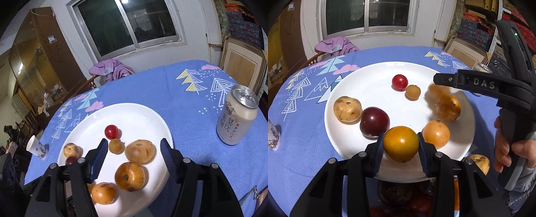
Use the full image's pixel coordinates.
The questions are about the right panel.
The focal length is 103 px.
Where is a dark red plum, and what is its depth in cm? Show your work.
Pixel: (374, 121)
Edges: (360, 120), (390, 125)
Size in pixels = √((390 − 360)² + (125 − 120)²) = 30 px
Actual size ≈ 3.7 cm
Distance from the camera = focal length × actual size ÷ size in pixels = 103 × 3.7 ÷ 30 = 12.7 cm
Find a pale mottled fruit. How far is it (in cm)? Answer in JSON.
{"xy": [347, 108], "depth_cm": 12.9}
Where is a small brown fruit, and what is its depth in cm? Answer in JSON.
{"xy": [412, 92], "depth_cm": 18.3}
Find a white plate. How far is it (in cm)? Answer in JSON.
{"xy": [372, 93], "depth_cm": 20.0}
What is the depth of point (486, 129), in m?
0.172
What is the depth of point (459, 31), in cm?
97.1
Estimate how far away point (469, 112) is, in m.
0.154
